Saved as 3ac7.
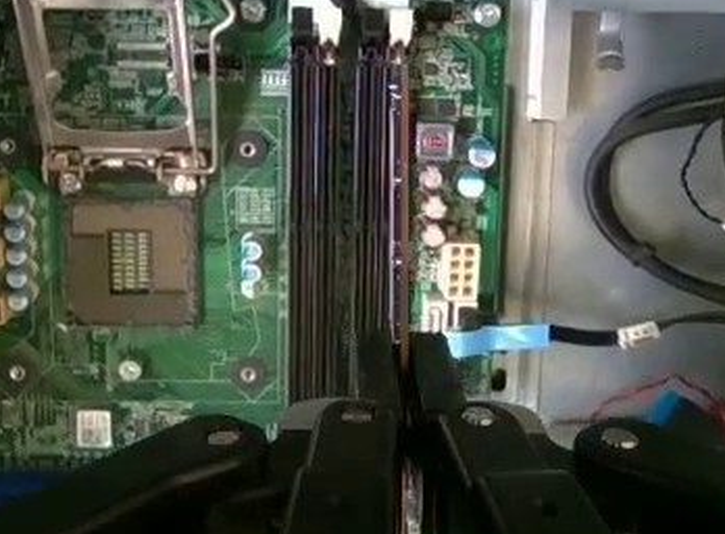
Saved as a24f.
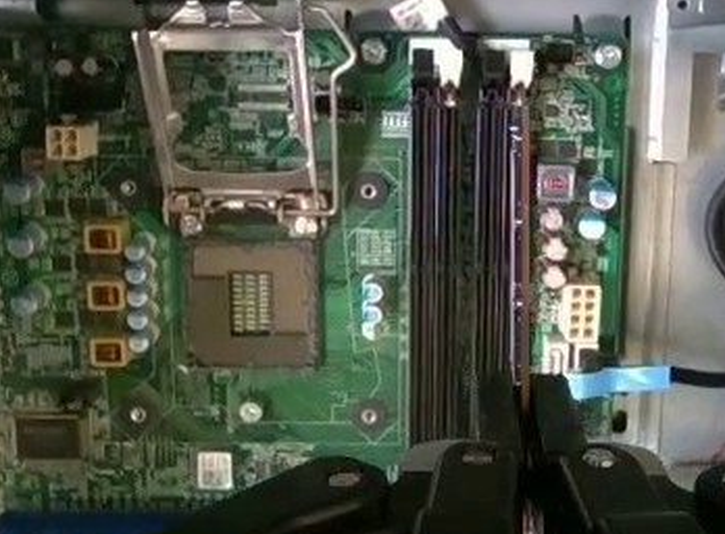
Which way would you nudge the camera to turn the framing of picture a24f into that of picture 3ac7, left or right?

right

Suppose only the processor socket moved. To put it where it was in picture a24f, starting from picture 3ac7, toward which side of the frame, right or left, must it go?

right

